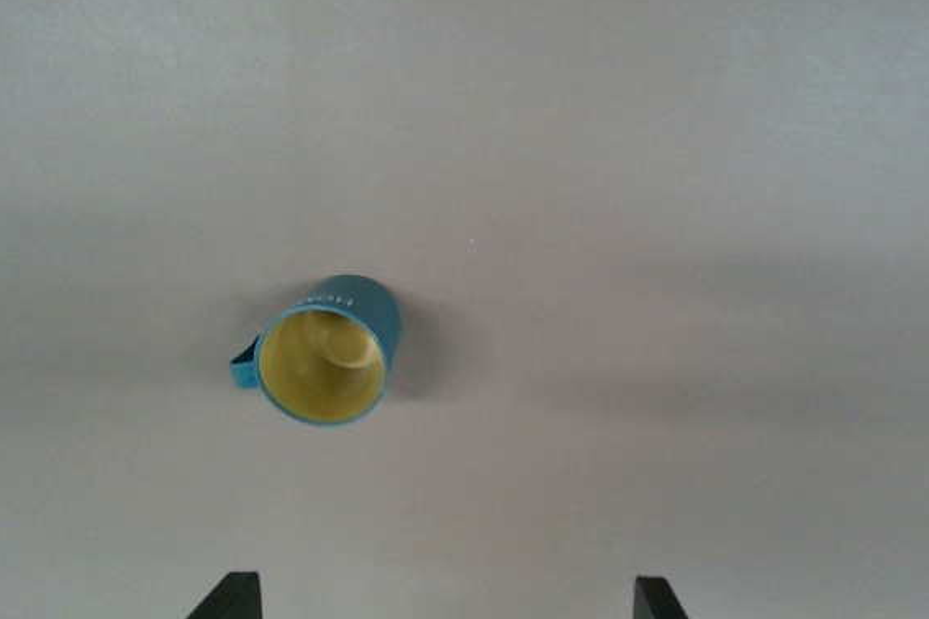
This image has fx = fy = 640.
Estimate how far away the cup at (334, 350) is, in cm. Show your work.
Actual span ≈ 11.4 cm
Edges: (279, 407), (391, 294)
Apparent span = √((391 - 279)² + (407 - 294)²) = 159 px
Depth = focal length × actual span / apparent span = 640 × 11.4 / 159 = 45.9 cm
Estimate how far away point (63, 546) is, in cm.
55.3
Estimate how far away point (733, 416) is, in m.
0.513
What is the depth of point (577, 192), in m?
0.451
